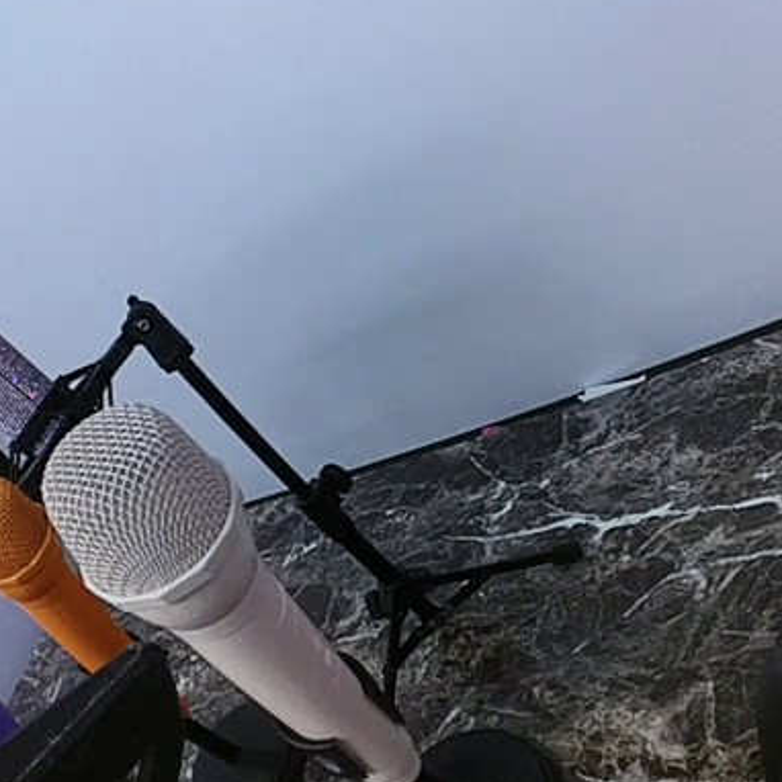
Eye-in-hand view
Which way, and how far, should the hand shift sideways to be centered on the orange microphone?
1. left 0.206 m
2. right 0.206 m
1
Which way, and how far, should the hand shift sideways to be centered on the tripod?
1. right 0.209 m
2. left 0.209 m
2
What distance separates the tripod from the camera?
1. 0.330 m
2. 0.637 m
1
